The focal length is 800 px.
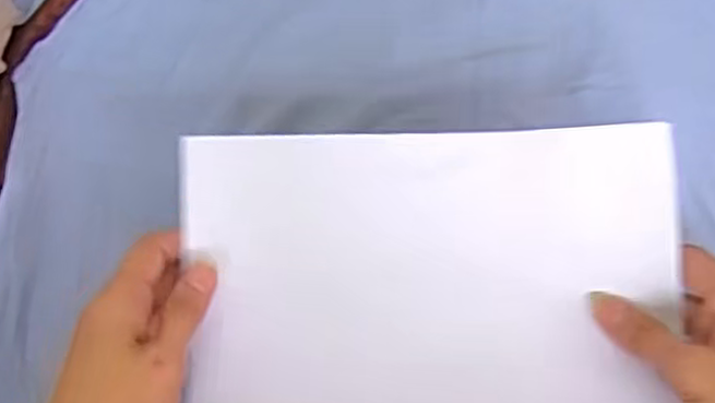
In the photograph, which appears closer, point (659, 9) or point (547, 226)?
point (547, 226)

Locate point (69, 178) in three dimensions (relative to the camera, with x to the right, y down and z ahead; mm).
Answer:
(-188, -15, 501)

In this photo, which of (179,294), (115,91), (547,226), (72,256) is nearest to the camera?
(179,294)

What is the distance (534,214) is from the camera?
0.432 m

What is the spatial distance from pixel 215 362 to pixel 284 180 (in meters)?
0.102

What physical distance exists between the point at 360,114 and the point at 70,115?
19.6 centimetres

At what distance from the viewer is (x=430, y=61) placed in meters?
0.566

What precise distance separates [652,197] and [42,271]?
1.142 ft

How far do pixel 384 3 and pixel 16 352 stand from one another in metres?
0.346

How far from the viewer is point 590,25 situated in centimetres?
58.7

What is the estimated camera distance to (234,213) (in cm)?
41.5

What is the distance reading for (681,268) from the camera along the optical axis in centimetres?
42.3

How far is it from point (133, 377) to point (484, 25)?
0.364 metres

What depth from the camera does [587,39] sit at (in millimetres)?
581

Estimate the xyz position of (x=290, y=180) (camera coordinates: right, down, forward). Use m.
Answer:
(-0.036, -0.011, 0.422)

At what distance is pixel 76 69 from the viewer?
534 mm

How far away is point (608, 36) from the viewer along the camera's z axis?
0.584 m

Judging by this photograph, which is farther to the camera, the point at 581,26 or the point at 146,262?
the point at 581,26

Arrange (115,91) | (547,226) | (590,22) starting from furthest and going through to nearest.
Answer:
(590,22) > (115,91) > (547,226)

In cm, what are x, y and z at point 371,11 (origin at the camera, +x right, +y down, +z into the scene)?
(0.9, -13.6, 57.9)

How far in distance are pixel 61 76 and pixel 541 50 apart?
1.091 feet

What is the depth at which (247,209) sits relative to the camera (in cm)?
41.7

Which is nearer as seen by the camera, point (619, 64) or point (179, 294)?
point (179, 294)
